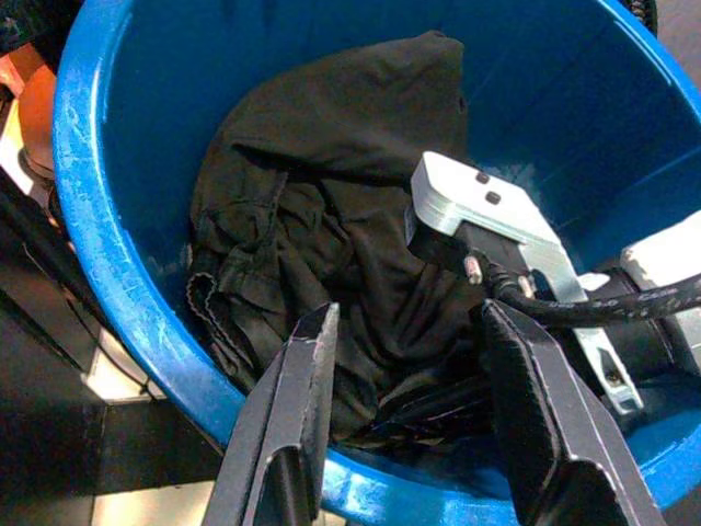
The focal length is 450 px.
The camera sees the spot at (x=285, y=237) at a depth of 10 inches.
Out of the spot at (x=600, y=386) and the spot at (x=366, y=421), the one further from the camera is the spot at (x=366, y=421).
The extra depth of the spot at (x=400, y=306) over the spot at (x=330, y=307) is 6 inches.
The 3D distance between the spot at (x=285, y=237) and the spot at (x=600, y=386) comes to 7 inches.
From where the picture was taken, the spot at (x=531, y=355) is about 3 inches away.
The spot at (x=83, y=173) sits 5 inches from the camera.
